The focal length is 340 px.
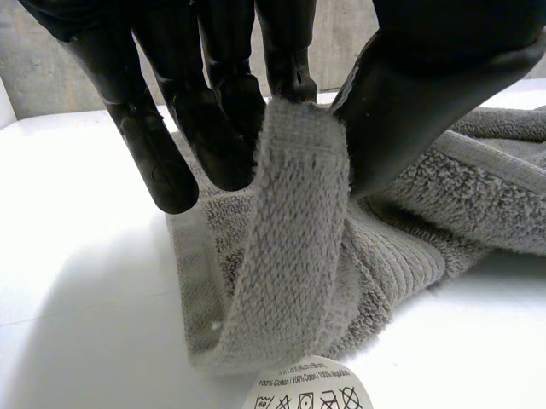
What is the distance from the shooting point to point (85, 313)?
0.635 feet

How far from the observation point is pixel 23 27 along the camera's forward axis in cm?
51.4

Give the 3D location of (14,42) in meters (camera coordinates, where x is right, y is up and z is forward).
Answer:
(-0.404, 0.258, 0.519)

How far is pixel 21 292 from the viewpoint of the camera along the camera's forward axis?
0.684 ft

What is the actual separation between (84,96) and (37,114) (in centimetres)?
8.2

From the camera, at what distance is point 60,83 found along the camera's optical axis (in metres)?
0.560

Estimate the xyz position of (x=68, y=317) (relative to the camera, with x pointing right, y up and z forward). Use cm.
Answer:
(-11.9, -6.4, 19.2)

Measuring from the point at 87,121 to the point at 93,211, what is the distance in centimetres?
31.7

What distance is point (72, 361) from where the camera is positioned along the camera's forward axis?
169 mm

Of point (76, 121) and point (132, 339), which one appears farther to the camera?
point (76, 121)

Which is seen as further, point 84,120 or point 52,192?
point 84,120

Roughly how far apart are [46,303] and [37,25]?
52.1 centimetres

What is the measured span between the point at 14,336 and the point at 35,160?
0.952 ft

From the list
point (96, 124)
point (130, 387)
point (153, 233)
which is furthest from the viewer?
point (96, 124)

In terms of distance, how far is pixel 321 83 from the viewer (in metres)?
0.685

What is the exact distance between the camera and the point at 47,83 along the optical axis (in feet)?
1.821

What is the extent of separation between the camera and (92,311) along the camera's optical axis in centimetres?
19.5

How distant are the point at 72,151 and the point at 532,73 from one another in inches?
39.98

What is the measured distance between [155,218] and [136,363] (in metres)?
0.136

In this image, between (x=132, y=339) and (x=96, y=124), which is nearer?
(x=132, y=339)

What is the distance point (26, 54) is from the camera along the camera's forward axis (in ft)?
1.738

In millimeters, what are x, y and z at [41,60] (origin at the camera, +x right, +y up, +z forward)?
(-377, 238, 539)

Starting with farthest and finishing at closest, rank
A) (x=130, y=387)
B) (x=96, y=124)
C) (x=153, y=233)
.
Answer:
(x=96, y=124)
(x=153, y=233)
(x=130, y=387)
